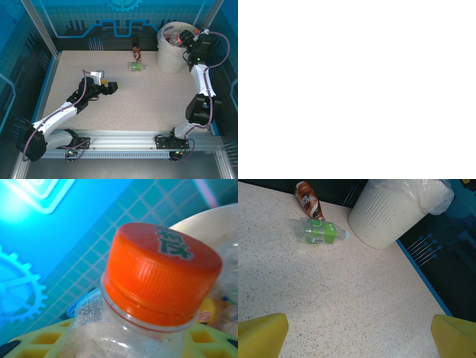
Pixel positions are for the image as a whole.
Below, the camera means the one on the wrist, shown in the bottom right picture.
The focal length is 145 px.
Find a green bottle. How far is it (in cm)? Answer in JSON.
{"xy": [320, 232], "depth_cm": 38.6}
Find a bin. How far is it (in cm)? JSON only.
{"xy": [386, 220], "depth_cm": 48.0}
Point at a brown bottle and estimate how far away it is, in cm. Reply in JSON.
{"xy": [308, 199], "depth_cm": 44.4}
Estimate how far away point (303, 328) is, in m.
0.28
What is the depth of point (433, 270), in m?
0.69
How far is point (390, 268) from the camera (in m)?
0.57
